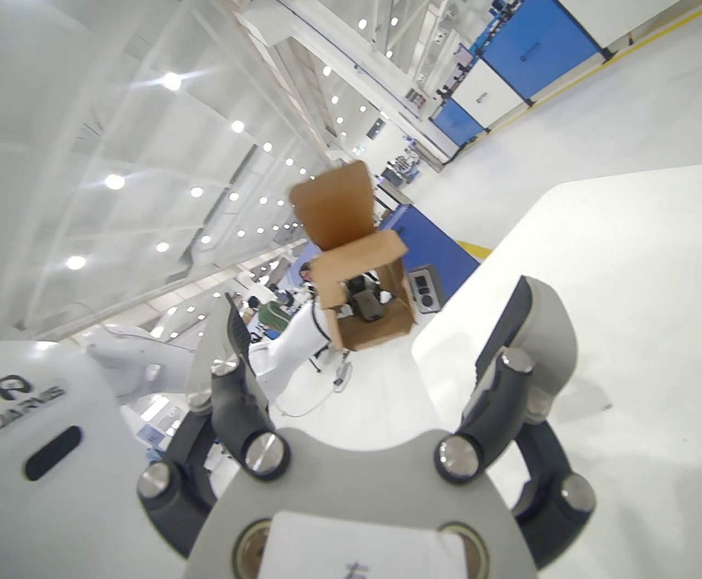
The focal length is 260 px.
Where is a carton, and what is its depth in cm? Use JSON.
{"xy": [332, 205], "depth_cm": 23.7}
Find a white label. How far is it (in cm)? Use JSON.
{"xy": [303, 548], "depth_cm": 4.5}
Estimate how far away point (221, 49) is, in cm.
348.5
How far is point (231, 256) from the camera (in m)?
6.56
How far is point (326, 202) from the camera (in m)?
0.23
